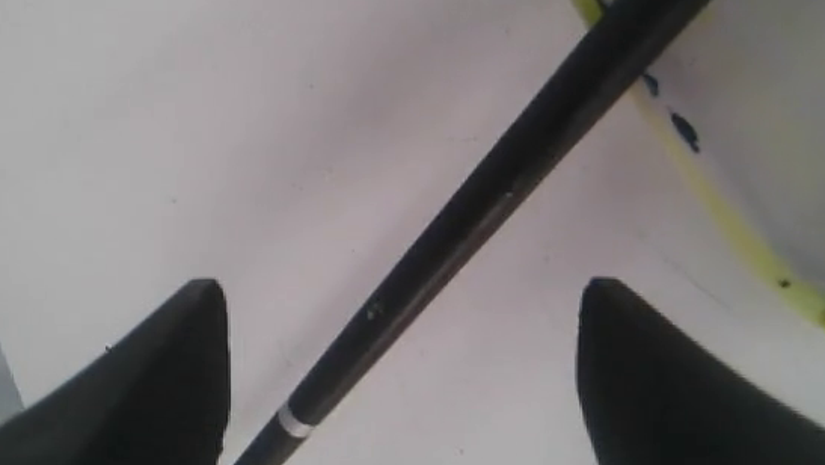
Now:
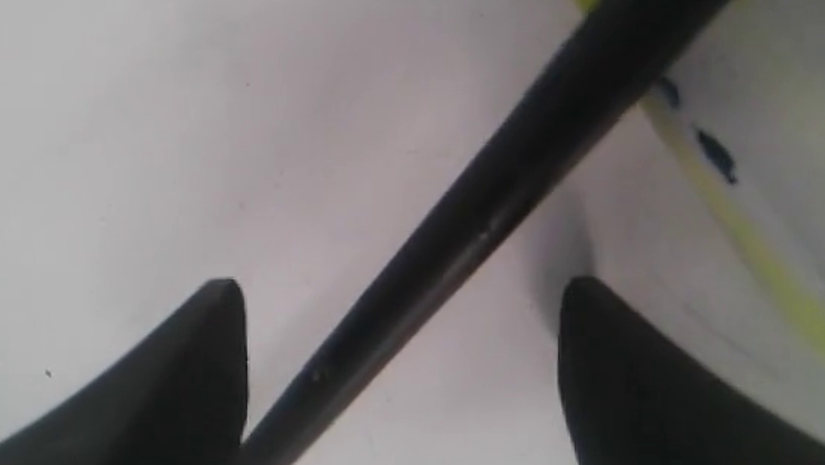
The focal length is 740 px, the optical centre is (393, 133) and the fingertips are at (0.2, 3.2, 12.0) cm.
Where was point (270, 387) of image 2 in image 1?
[332, 325]
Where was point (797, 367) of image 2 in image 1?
[745, 299]
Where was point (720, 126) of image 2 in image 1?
[689, 109]
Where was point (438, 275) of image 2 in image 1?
[472, 228]
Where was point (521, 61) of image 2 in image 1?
[536, 64]
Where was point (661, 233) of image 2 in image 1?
[643, 197]
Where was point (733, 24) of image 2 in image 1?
[700, 32]
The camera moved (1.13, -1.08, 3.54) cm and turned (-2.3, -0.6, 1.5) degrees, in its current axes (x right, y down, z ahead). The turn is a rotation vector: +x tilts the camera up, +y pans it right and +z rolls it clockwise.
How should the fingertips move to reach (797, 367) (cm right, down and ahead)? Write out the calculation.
Same point in image 1: (745, 299)
Lens distortion: small
With the camera's turn undone = (745, 299) rotated by (2.3, 0.6, -1.5) degrees = (756, 260)
Parallax in y = 260 − 367 = -107 px
Pixels from centre = 260 − 133 = 127 px
Depth = (focal length × move down − pixels from centre × move ahead) / parallax = (740 × (-1.08) − 127 × 3.54) / (-107) = (-799.2 − 449.58) / (-107) = -1248.78 / (-107) = 11.7 cm
Right of the camera = (x − centre x) × depth / focal length = (797 − 393) × 11.7 / 740 = 6.4 cm
Down from the camera = (y − centre y) × depth / focal length = (367 − 133) × 11.7 / 740 = 3.7 cm
From the fingertips = (right, down, depth) − fingertips = (6.4, 3.7, 11.7) − (0.2, 3.2, 12.0) = (6.2, 0.5, -0.3) cm
Between the fingers? no
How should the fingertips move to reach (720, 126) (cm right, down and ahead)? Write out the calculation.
Same point in image 1: (689, 109)
Lens distortion: small
With the camera's turn undone = (689, 109) rotated by (2.3, 0.6, -1.5) degrees = (698, 71)
Parallax in y = 71 − 126 = -55 px
Pixels from centre = 71 − 133 = -62 px
Depth = (focal length × move down − pixels from centre × move ahead) / parallax = (740 × (-1.08) − (-62) × 3.54) / (-55) = (-799.2 − (-219.48)) / (-55) = -579.72 / (-55) = 10.5 cm
Right of the camera = (x − centre x) × depth / focal length = (720 − 393) × 10.5 / 740 = 4.6 cm
Down from the camera = (y − centre y) × depth / focal length = (126 − 133) × 10.5 / 740 = -0.1 cm
From the fingertips = (right, down, depth) − fingertips = (4.6, -0.1, 10.5) − (0.2, 3.2, 12.0) = (4.4, -3.3, -1.5) cm
Between the fingers? no
